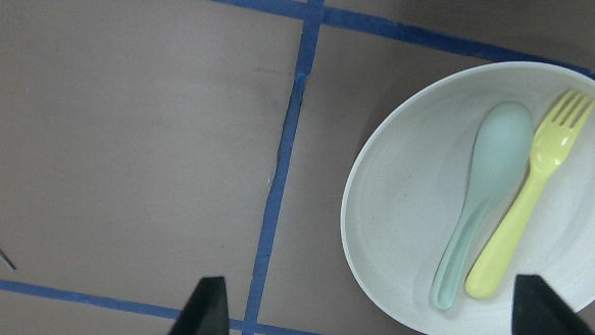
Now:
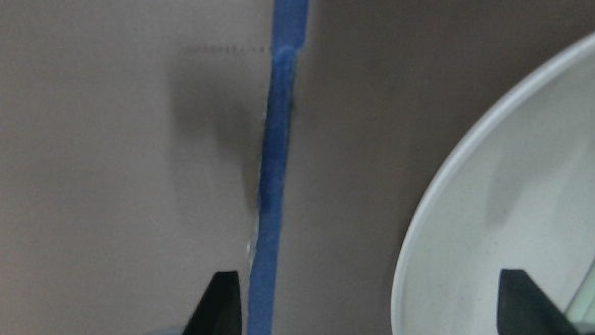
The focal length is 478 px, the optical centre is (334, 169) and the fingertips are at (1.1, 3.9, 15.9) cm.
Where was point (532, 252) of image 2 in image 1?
[425, 203]
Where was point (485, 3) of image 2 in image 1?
[398, 62]
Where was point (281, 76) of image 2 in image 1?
[297, 88]
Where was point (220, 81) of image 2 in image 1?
[268, 86]
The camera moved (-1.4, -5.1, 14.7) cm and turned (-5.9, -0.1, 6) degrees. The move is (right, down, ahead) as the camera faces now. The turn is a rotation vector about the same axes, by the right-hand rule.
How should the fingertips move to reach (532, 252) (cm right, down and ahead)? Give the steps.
Same point in image 1: (425, 203)
Lens distortion: small
Corrected for the turn = (425, 203) rotated by (5.9, 0.1, -6) degrees = (426, 144)
Disparity in y = 144 − 252 = -108 px
Pixels from centre = 144 − 169 = -25 px
Depth = (focal length × move down − pixels from centre × move ahead) / disparity = (478 × (-5.1) − (-25) × 14.7) / (-108) = (-2437.8 − (-367.5)) / (-108) = -2070.3 / (-108) = 19.2 cm
Right of the camera = (x − centre x) × depth / focal length = (532 − 334) × 19.2 / 478 = 8.0 cm
Down from the camera = (y − centre y) × depth / focal length = (252 − 169) × 19.2 / 478 = 3.3 cm
Offset = (right, down, depth) − fingertips = (8.0, 3.3, 19.2) − (1.1, 3.9, 15.9) = (6.9, -0.6, 3.3) cm
Between the fingers? no
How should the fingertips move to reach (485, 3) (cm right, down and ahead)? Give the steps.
Same point in image 1: (398, 62)
Lens distortion: small
Corrected for the turn = (398, 62) rotated by (5.9, 0.1, -6) degrees = (386, 3)
Disparity in x = 386 − 485 = -99 px
Pixels from centre = 386 − 334 = 52 px
Depth = (focal length × move right − pixels from centre × move ahead) / disparity = (478 × (-1.4) − 52 × 14.7) / (-99) = (-669.2 − 764.4) / (-99) = -1433.6 / (-99) = 14.5 cm
Right of the camera = (x − centre x) × depth / focal length = (485 − 334) × 14.5 / 478 = 4.6 cm
Down from the camera = (y − centre y) × depth / focal length = (3 − 169) × 14.5 / 478 = -5.0 cm
Offset = (right, down, depth) − fingertips = (4.6, -5.0, 14.5) − (1.1, 3.9, 15.9) = (3.5, -8.9, -1.4) cm
Between the fingers? no
